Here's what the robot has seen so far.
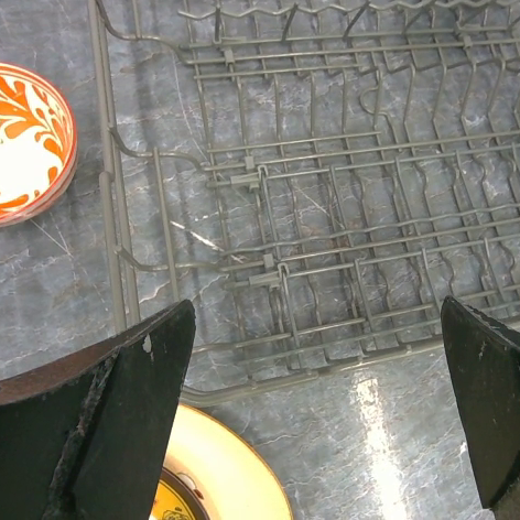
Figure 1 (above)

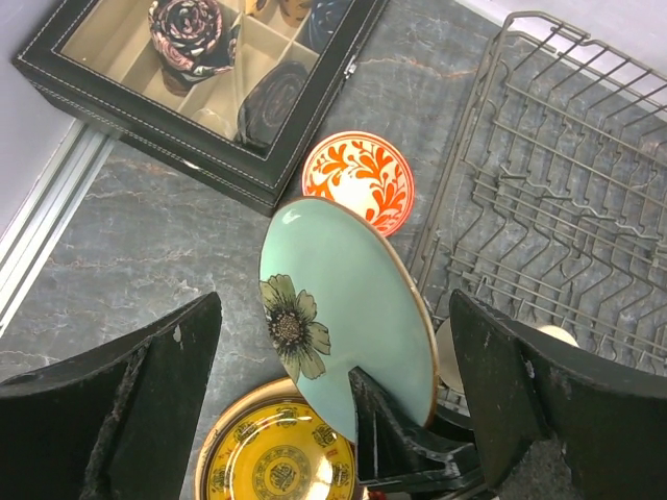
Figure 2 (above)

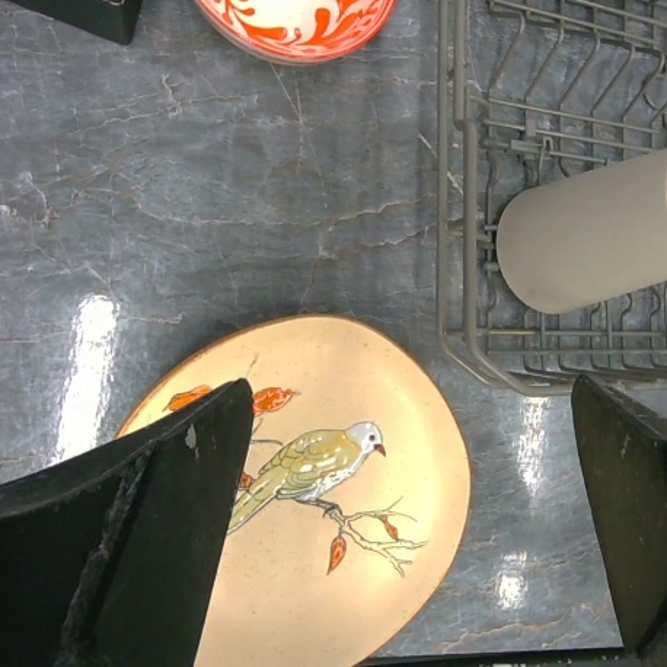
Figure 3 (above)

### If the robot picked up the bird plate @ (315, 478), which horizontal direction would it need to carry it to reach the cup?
right

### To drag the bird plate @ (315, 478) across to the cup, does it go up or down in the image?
up

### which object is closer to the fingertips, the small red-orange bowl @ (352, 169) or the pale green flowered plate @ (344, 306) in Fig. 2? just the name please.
the pale green flowered plate

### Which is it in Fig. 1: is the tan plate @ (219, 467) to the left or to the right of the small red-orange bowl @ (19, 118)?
right

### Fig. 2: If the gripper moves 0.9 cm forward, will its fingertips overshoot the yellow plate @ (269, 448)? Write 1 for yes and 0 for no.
0

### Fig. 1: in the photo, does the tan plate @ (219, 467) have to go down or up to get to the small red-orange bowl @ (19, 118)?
up

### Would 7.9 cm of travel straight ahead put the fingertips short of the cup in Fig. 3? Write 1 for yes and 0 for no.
1

